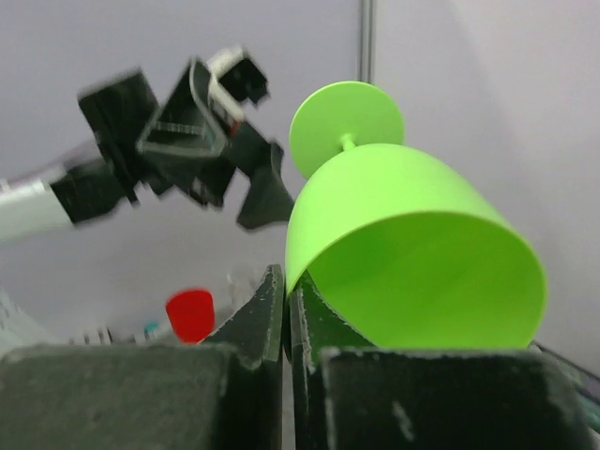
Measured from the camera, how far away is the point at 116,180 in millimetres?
410

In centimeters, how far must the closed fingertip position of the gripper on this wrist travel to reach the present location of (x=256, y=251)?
90.5

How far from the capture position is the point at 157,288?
3.086 ft

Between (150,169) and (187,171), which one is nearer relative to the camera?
(187,171)

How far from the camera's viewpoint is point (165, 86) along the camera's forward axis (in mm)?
779

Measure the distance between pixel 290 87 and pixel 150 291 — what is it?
1.863ft

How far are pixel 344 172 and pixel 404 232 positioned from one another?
0.181ft

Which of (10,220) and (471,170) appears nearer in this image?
(10,220)

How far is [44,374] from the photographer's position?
0.107 ft

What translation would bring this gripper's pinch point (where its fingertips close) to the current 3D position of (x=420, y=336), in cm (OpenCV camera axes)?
(5.2, 2.7, 1.1)

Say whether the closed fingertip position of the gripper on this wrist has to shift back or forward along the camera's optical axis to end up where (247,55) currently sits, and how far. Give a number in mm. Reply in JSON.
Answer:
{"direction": "forward", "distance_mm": 246}

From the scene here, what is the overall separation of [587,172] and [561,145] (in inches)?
2.31

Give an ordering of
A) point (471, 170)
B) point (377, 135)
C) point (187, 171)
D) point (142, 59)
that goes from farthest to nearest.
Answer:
point (471, 170) → point (142, 59) → point (187, 171) → point (377, 135)

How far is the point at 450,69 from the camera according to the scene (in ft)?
2.665

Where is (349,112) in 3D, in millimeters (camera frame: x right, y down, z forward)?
(30, -70, 250)

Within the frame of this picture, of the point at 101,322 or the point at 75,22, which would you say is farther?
the point at 101,322

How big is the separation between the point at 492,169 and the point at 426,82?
0.776 feet

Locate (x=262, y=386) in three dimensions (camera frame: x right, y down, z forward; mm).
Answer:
(-4, 19, 47)

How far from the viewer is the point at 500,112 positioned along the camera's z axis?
0.748m

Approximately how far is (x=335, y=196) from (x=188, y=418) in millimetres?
101

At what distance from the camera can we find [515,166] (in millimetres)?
752

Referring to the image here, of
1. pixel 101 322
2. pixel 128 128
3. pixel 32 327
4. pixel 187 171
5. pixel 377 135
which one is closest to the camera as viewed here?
pixel 377 135

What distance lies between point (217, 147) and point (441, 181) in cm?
19.5

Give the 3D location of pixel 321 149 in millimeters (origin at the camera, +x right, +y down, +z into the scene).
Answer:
(13, -48, 260)

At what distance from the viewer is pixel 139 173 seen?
1.398 feet

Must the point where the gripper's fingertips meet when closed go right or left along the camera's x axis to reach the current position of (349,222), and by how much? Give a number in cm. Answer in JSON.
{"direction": "right", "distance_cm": 1.8}

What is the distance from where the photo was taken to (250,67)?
0.402 metres
